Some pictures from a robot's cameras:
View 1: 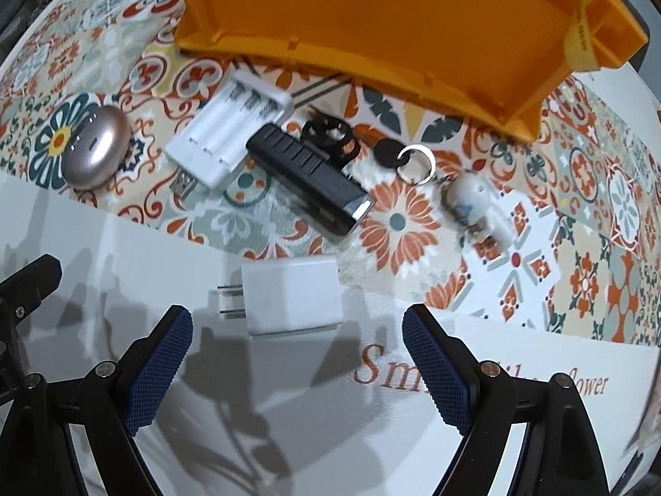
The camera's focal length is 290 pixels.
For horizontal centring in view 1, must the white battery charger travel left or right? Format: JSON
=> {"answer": "right"}
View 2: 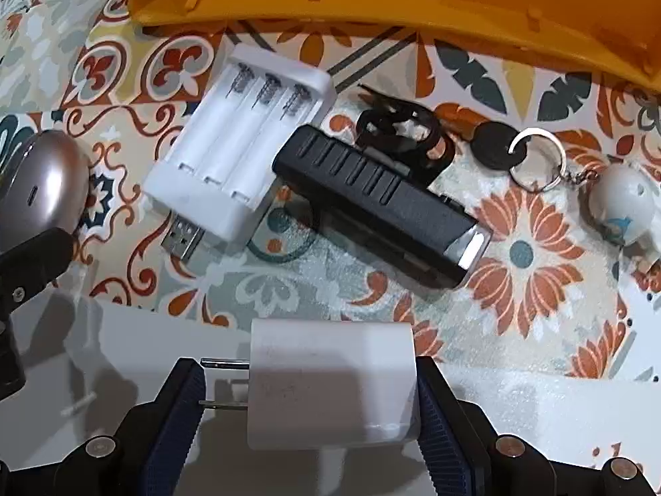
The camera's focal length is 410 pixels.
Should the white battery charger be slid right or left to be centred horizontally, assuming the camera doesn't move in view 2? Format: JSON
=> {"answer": "right"}
